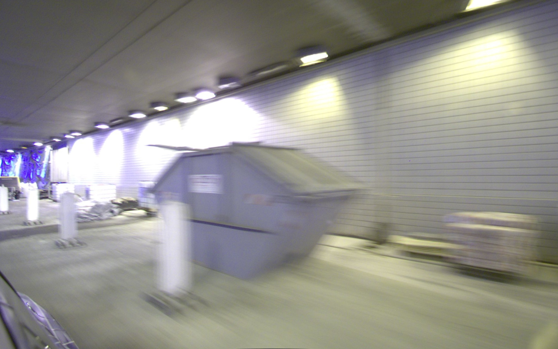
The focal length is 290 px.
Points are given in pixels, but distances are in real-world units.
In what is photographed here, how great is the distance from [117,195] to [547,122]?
56.6 feet

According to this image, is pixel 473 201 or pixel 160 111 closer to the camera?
pixel 473 201

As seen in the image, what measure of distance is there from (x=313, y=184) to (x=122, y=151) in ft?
49.0

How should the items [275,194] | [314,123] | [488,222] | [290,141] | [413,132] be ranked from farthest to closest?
[290,141], [314,123], [413,132], [488,222], [275,194]

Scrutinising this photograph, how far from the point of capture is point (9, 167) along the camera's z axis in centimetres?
3137

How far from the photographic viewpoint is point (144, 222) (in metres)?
10.1

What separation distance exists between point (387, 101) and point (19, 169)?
3653cm

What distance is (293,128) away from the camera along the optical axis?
8.21 meters

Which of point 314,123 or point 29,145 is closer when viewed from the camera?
point 314,123

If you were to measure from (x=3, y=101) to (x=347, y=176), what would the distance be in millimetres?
13328

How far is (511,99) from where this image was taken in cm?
498

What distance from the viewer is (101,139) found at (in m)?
17.7

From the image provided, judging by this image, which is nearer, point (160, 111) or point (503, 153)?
point (503, 153)

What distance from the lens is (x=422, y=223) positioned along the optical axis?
5851mm

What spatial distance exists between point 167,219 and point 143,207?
1463 millimetres

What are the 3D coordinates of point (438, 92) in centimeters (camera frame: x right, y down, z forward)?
(324, -155, 574)

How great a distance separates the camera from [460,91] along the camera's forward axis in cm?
548

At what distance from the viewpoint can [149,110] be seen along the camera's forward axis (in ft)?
42.8

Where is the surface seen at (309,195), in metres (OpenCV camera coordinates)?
(0.41, 0.25, 3.41)

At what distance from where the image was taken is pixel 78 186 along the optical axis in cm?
1981

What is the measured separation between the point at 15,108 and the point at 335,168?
1409 centimetres

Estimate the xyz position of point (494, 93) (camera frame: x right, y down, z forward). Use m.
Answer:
(3.91, -1.38, 5.16)

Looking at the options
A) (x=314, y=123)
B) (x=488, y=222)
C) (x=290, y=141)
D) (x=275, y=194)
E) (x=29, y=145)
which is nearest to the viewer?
(x=275, y=194)
